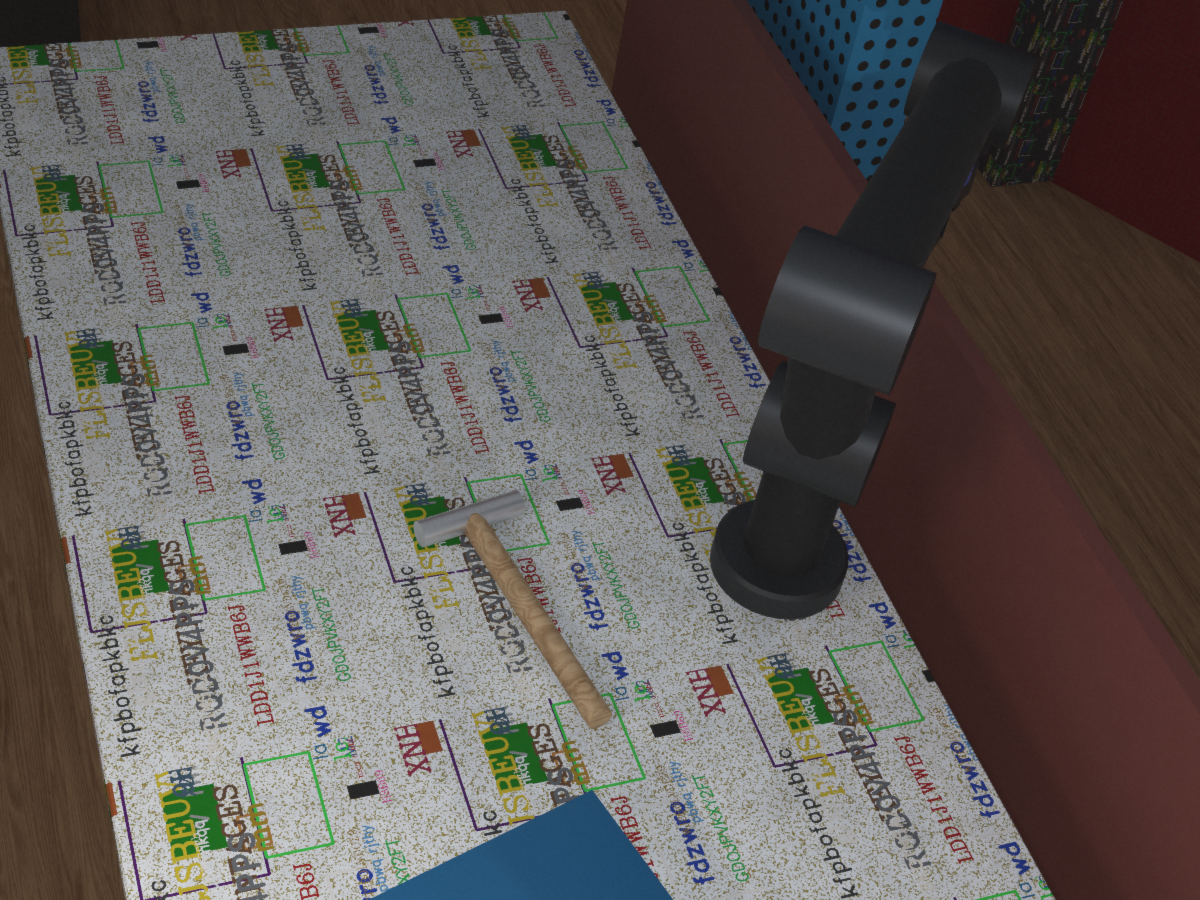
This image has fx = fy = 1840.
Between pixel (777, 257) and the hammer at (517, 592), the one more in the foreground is the hammer at (517, 592).
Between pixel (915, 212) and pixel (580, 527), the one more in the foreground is pixel (915, 212).
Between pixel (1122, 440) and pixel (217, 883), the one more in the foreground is pixel (217, 883).
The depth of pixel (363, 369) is 195 cm.
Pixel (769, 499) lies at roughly 173 cm from the camera.
